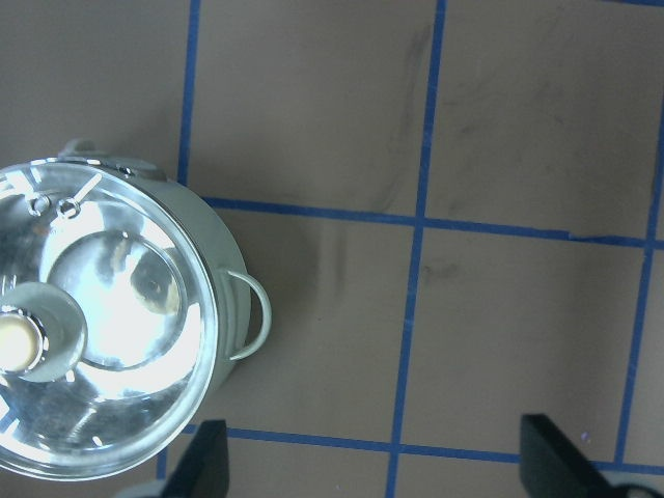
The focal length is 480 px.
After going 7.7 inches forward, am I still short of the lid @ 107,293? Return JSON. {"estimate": true}
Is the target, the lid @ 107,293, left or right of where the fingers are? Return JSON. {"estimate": "left"}
